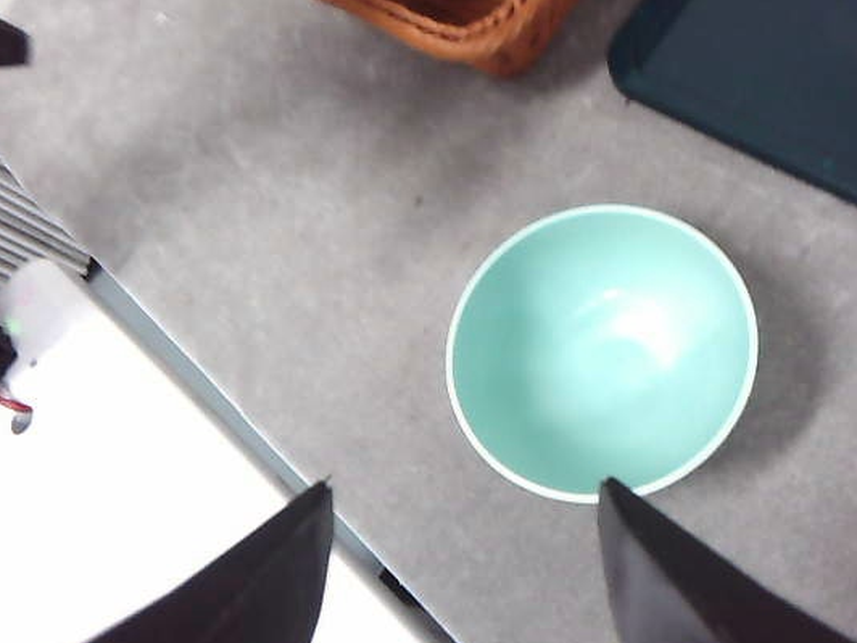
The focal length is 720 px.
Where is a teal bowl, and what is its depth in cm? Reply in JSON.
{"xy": [601, 347], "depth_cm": 33.4}
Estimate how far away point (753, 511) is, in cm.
29.1
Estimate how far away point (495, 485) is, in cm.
33.4
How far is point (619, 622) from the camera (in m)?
0.110
